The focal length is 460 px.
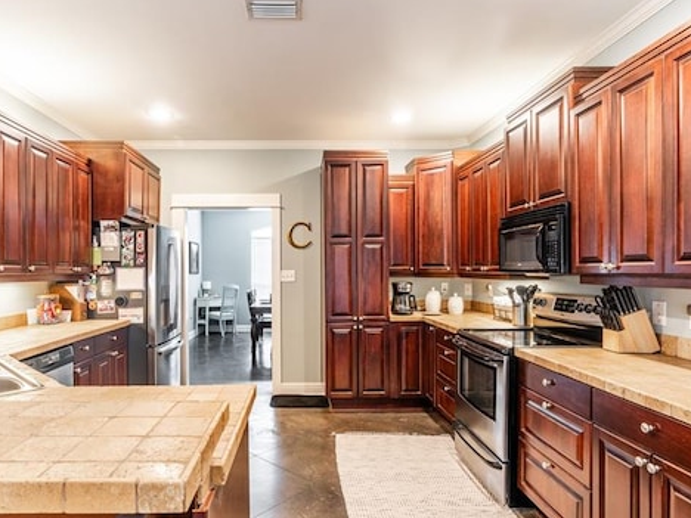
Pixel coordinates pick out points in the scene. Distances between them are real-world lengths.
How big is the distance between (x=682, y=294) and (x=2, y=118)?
3.80 meters

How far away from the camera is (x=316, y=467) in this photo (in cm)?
304

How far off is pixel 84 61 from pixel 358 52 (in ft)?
5.87

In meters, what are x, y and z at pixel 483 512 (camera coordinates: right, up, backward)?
(0.75, -1.40, -2.54)

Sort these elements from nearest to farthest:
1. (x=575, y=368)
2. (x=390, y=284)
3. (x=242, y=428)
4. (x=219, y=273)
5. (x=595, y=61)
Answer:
(x=242, y=428)
(x=575, y=368)
(x=595, y=61)
(x=390, y=284)
(x=219, y=273)

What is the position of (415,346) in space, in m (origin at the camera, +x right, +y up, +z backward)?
(0.64, -0.82, -4.32)

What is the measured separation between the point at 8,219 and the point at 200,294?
6594mm

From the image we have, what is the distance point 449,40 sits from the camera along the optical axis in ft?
9.46

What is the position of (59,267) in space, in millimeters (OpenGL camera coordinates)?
(-2138, -67, -3218)

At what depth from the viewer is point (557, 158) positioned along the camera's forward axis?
2.76 meters

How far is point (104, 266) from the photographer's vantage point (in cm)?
379

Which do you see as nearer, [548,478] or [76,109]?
[548,478]

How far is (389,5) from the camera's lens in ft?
8.13

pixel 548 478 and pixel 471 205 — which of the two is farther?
pixel 471 205

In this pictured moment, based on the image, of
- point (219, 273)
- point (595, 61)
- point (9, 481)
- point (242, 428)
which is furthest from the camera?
point (219, 273)

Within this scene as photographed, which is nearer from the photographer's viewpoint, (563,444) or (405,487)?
(563,444)

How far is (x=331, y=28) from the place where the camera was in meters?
2.67

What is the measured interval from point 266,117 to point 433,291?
89.5 inches

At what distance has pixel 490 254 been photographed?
3830 mm

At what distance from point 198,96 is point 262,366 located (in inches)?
149

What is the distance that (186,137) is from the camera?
15.0 feet

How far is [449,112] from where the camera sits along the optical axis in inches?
163

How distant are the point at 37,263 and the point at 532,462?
3286mm
